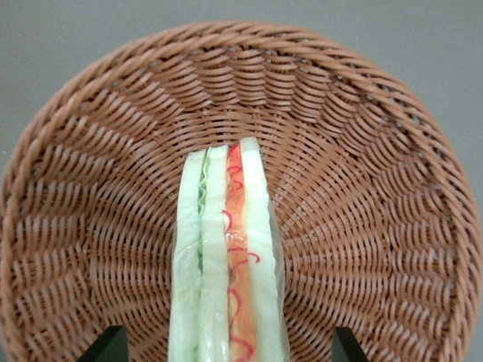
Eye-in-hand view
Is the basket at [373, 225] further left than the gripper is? no
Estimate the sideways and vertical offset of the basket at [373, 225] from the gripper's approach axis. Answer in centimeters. right by 9.3cm, up by 3.5cm
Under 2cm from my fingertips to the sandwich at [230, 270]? no
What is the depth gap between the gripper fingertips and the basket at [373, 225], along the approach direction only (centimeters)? about 8.6cm
